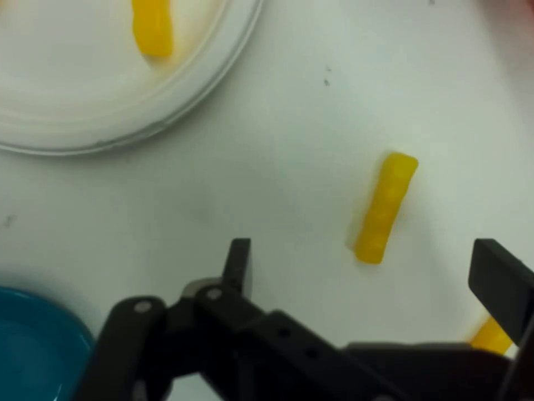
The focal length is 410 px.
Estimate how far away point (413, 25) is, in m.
0.17
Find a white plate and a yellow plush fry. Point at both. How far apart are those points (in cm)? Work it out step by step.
White plate: at (42, 85), depth ~ 16.7 cm
Yellow plush fry: at (153, 31), depth ~ 15.9 cm
Difference across the image ~ 5.1 cm
Depth difference = 16.7 - 15.9 = 0.8 cm
Total distance = sqrt(difference across the image**2 + depth difference**2) = sqrt(5.1**2 + 0.8**2) = 5.2 cm
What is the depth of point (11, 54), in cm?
16.2
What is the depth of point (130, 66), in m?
0.17
